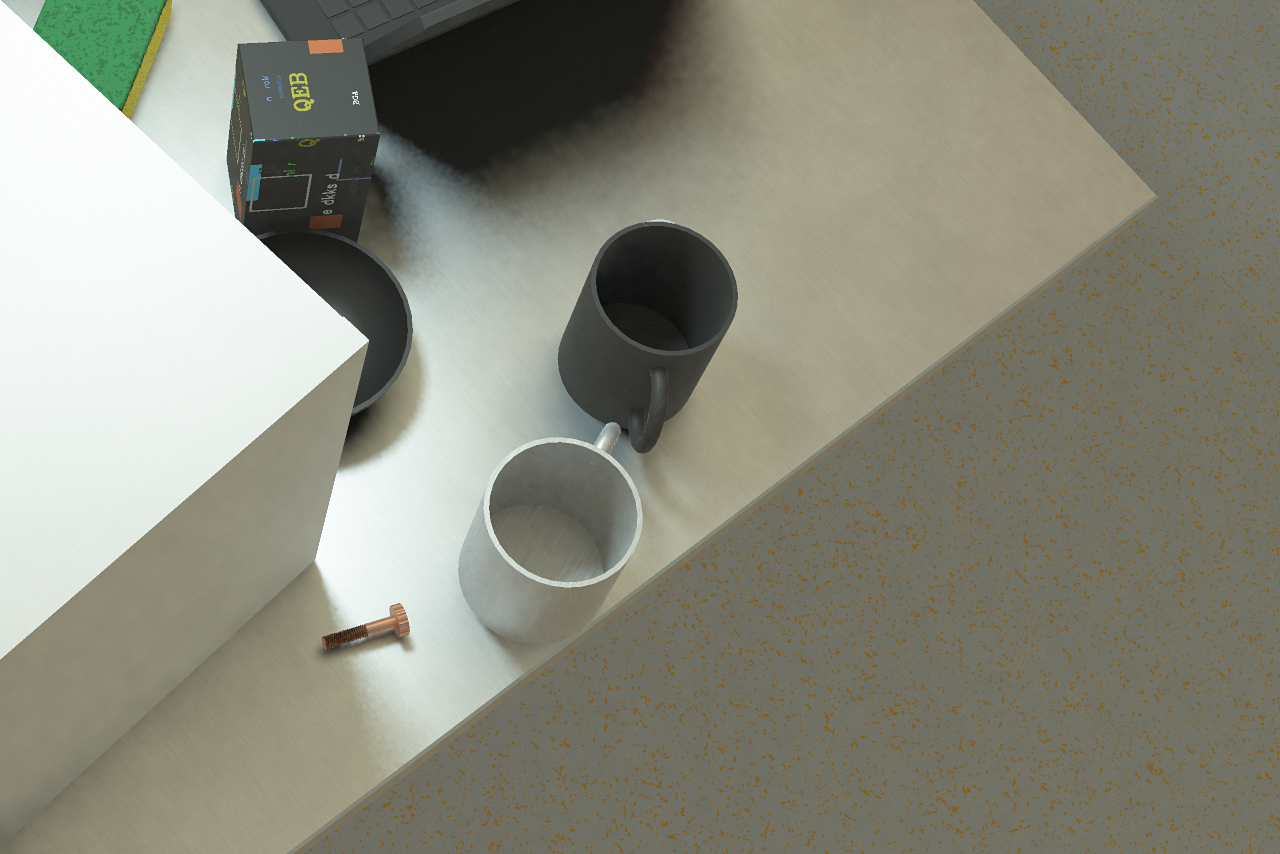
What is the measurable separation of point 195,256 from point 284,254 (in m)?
0.308

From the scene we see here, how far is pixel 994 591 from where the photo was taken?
241.3cm

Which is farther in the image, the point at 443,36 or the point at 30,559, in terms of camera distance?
the point at 443,36

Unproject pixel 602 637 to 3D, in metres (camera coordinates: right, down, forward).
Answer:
(-0.039, 0.218, 2.292)

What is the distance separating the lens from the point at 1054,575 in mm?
2438

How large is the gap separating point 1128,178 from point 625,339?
1.473 ft

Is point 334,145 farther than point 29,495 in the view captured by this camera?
Yes

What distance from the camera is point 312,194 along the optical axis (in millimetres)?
1315

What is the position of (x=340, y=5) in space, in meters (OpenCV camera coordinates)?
(-0.194, -0.273, 1.437)

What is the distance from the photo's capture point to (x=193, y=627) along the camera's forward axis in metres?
1.174

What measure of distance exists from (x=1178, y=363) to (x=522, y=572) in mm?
1549

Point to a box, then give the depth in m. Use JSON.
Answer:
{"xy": [302, 136], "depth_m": 1.255}

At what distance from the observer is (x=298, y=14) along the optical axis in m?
1.428

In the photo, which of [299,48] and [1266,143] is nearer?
[299,48]

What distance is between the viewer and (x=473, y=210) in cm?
141.1

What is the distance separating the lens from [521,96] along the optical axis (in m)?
1.454

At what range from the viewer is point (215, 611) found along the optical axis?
1.187 metres

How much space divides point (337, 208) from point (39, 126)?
0.310 m

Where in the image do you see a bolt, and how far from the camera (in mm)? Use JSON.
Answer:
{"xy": [372, 628], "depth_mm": 1269}
